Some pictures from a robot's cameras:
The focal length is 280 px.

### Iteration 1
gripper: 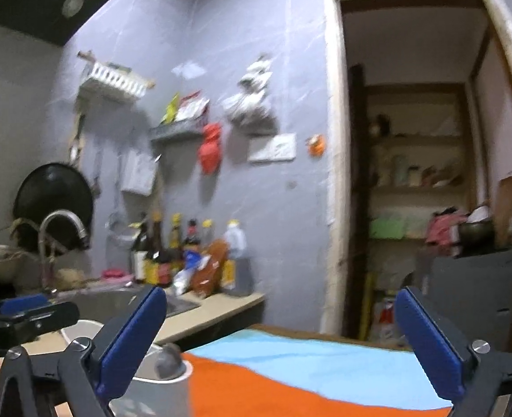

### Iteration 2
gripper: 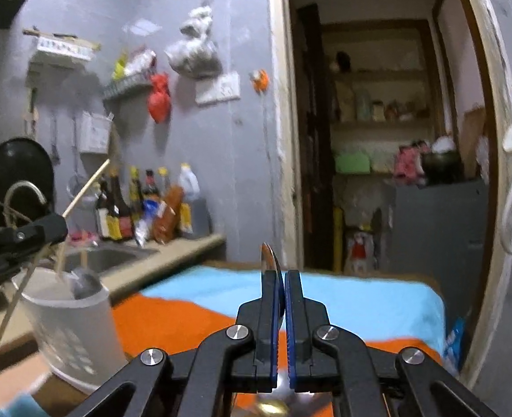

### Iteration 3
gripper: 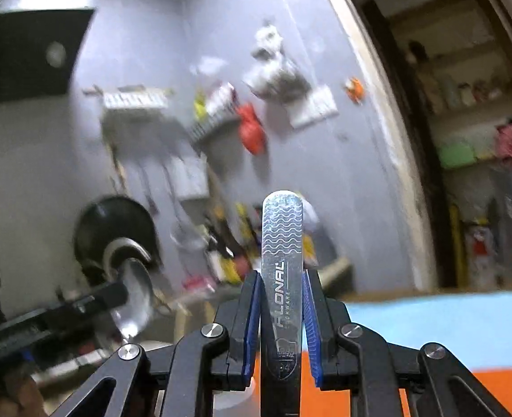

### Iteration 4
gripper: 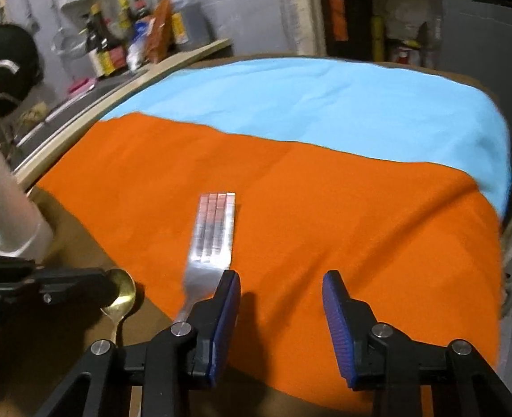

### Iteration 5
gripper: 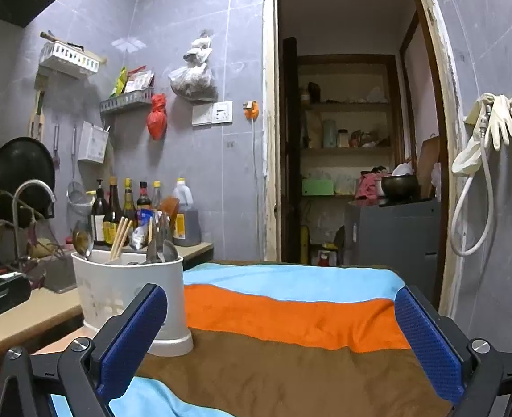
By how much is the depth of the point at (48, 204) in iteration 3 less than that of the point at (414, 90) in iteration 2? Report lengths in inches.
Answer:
38.3
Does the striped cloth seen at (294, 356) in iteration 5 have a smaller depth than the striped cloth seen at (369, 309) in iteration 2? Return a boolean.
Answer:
true
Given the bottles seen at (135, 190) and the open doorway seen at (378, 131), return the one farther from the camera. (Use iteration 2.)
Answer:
open doorway
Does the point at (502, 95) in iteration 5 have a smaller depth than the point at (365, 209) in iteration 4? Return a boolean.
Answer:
false
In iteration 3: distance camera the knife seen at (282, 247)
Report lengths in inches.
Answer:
4.8
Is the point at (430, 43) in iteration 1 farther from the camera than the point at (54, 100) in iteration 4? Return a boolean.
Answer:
true
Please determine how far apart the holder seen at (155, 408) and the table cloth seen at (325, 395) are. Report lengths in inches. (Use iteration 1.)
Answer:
10.4
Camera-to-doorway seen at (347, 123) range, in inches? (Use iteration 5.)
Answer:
84.8
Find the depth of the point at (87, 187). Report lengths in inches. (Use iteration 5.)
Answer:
40.5
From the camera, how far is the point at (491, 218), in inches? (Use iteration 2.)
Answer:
25.9
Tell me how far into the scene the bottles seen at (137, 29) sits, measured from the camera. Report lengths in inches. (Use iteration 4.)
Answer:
26.2
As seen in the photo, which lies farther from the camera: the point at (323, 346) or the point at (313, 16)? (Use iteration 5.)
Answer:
point at (313, 16)
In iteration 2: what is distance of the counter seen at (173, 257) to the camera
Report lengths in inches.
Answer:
29.0
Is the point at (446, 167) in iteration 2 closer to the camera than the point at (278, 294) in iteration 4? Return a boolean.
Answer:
false
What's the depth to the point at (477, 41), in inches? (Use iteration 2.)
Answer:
22.3
